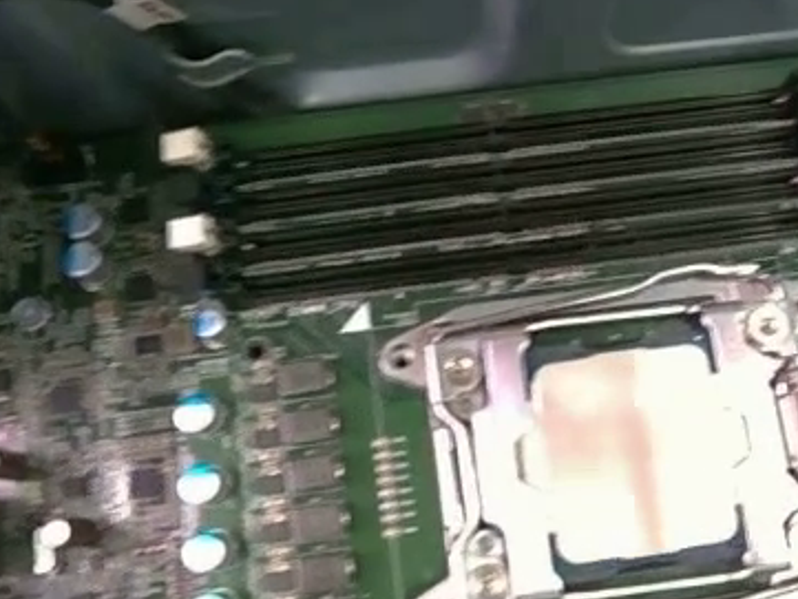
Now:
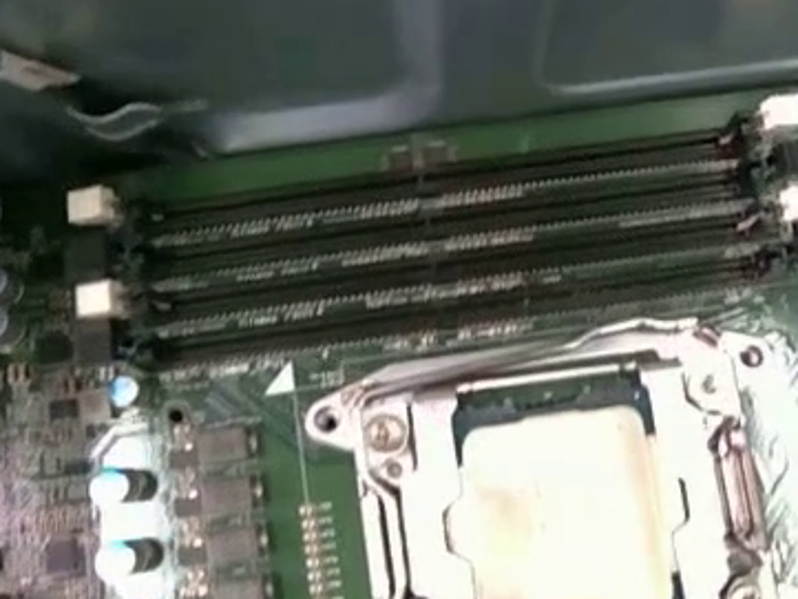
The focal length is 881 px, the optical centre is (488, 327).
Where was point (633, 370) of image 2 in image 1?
[695, 312]
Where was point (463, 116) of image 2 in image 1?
[530, 76]
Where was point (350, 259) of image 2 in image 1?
[424, 206]
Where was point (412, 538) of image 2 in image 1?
[483, 469]
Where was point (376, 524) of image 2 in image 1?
[448, 457]
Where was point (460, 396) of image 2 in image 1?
[531, 335]
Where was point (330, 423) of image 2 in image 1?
[403, 361]
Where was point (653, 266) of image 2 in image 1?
[713, 217]
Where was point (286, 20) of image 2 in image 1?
out of view
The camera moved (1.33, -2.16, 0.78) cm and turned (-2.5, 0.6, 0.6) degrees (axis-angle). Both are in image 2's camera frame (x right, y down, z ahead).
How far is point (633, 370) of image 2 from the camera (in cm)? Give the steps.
Same point in image 1: (695, 312)
Lens distortion: small
Without the rotation = (695, 312) rotated by (2.5, -0.6, -0.6) degrees = (685, 271)
Disparity in y = 271 - 370 = -99 px
Pixels from centre = 271 - 327 = -56 px
Depth = (focal length * move down - pixels from centre * move ahead) / disparity = (881 * (-2.16) - (-56) * 0.78) / (-99) = (-1902.96 - (-43.68)) / (-99) = -1859.28 / (-99) = 18.8 cm
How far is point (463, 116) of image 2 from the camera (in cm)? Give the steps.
Same point in image 1: (530, 76)
Lens distortion: small
Without the rotation = (530, 76) rotated by (2.5, -0.6, -0.6) degrees = (518, 34)
Disparity in y = 34 - 116 = -82 px
Pixels from centre = 34 - 327 = -293 px
Depth = (focal length * move down - pixels from centre * move ahead) / disparity = (881 * (-2.16) - (-293) * 0.78) / (-82) = (-1902.96 - (-228.54)) / (-82) = -1674.42 / (-82) = 20.4 cm
